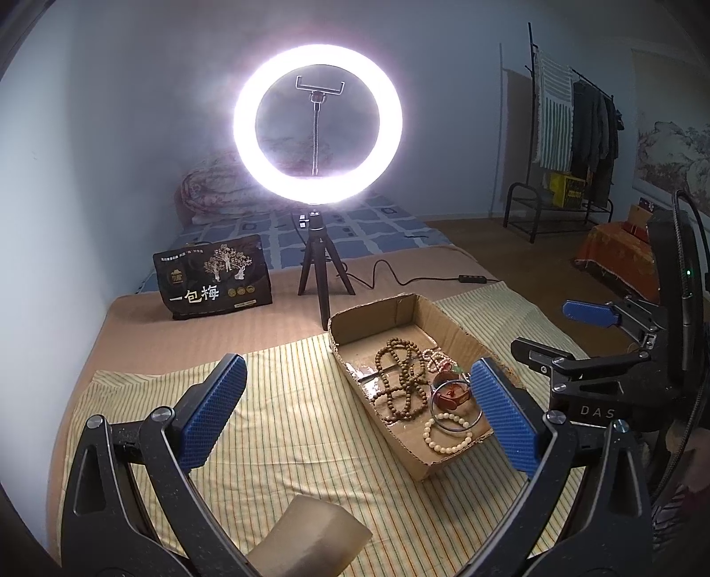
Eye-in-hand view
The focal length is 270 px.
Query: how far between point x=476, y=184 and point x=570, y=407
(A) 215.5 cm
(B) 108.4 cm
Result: A
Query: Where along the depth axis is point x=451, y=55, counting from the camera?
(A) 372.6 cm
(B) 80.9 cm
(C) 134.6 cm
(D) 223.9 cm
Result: C
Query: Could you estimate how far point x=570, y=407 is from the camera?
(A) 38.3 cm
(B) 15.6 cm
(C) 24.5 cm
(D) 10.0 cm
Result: D
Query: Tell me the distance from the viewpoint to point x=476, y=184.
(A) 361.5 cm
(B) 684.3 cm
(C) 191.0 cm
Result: C
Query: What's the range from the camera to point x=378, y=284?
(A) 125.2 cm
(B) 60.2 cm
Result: B
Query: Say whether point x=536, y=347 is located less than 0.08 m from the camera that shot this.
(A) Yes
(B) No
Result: B
